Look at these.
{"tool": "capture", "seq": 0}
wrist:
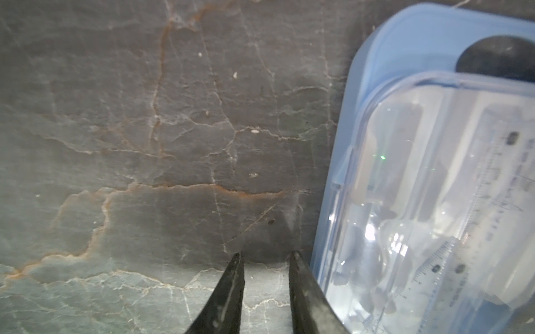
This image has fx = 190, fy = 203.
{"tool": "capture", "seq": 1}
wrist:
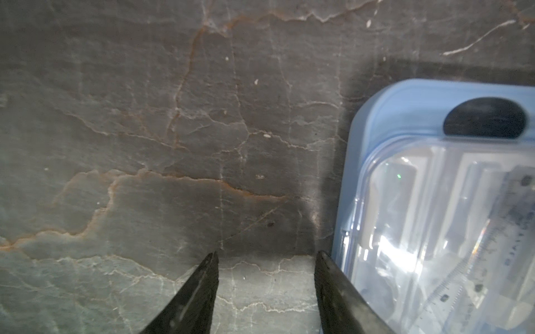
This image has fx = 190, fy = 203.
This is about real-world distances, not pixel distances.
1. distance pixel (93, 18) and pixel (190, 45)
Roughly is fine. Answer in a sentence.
Measured in 3D, the distance from pixel (93, 18) to pixel (190, 45) is 4 centimeters.
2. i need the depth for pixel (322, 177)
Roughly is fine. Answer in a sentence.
Relative to the camera, pixel (322, 177) sits at a depth of 9 centimeters.
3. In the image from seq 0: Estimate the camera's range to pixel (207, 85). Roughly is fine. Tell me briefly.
The distance between the lens and pixel (207, 85) is 7 centimeters.
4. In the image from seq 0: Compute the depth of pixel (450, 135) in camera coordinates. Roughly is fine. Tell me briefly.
The picture puts pixel (450, 135) at a depth of 7 centimeters.
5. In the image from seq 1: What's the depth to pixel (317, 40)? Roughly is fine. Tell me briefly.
Looking through the camera, pixel (317, 40) is about 8 centimeters away.
